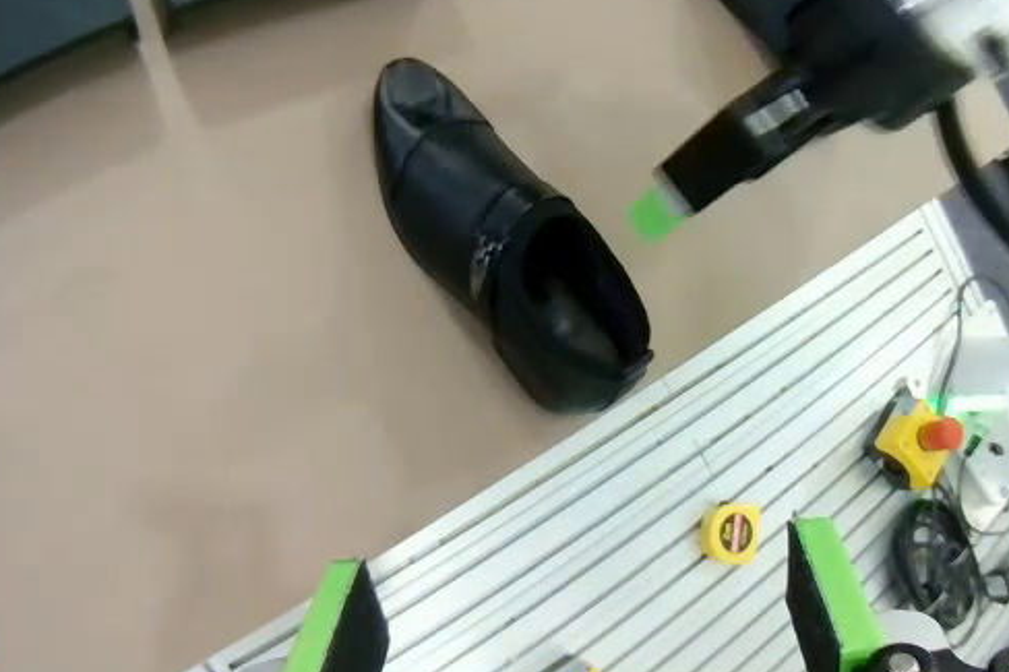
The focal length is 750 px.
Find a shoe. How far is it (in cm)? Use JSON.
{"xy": [507, 245], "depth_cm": 43.7}
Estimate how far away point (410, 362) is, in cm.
48.7
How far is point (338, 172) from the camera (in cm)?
48.7
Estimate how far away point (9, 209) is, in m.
0.389
